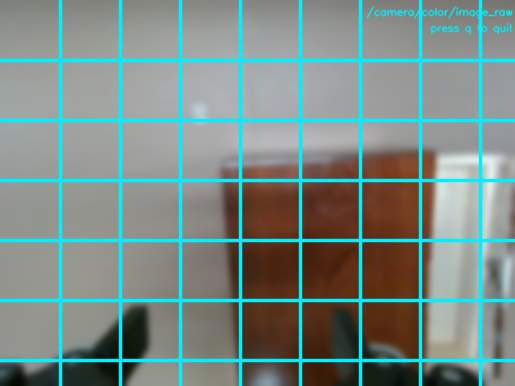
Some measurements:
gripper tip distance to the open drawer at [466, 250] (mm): 448
